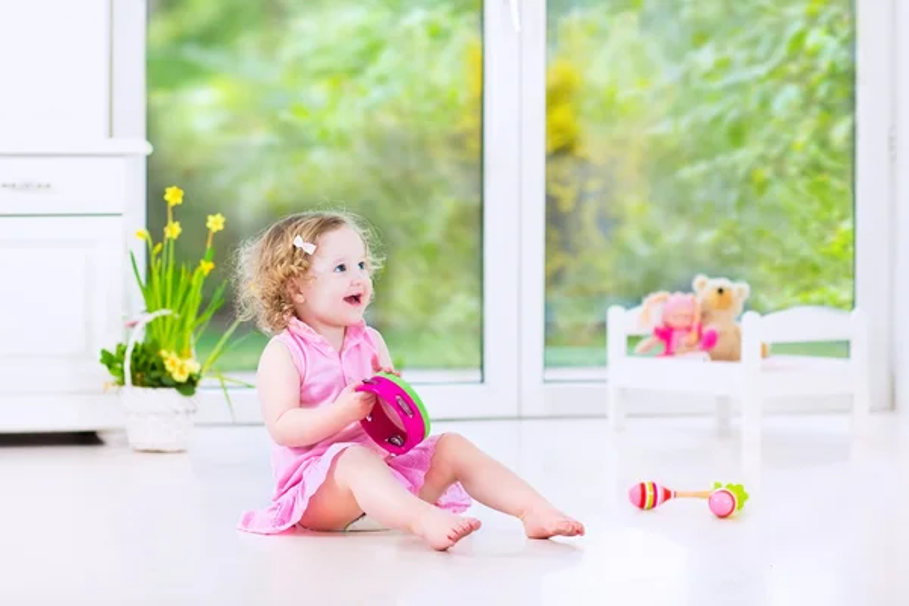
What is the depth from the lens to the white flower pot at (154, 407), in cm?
480.2
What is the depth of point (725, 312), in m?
5.332
